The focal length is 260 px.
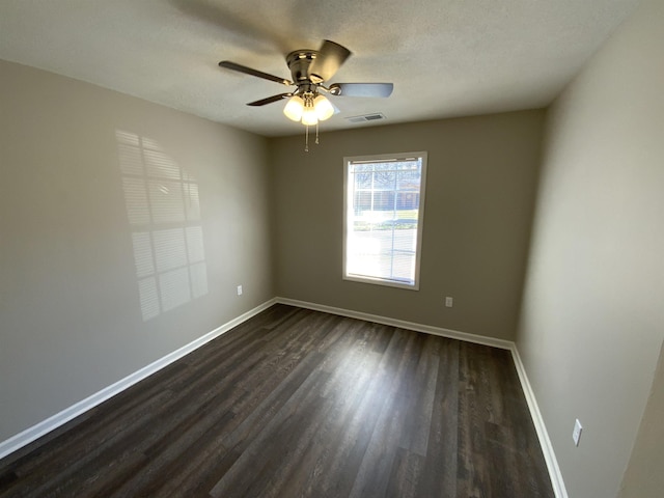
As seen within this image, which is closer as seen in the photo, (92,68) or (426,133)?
(92,68)

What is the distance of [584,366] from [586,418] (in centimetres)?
23

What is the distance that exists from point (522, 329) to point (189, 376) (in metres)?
3.13

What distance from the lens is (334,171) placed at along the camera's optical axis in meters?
3.37

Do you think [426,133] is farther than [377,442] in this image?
Yes

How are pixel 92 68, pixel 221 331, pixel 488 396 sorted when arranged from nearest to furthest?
pixel 92 68 < pixel 488 396 < pixel 221 331

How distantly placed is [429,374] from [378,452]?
3.19 ft

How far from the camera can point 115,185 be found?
2076mm

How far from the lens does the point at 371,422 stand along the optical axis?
6.23 feet

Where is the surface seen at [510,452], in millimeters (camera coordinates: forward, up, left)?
(1663, -1281, -1125)

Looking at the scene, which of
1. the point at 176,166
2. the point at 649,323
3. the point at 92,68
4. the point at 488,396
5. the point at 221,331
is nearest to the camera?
the point at 649,323

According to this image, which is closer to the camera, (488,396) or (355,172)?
(488,396)

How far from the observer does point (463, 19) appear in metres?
1.22

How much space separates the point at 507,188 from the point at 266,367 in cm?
291

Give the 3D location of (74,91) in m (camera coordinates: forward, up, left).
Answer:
(1.82, 1.08, 1.77)

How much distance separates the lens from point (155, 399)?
213 cm

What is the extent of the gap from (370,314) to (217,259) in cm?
202

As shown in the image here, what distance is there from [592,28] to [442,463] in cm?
244

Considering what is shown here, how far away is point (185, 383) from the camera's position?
91.0 inches

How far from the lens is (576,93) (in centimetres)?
170

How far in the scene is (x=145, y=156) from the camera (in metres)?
2.27

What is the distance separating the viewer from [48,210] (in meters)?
1.75

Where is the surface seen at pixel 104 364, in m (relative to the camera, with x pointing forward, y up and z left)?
(2.11, -0.92, 1.82)
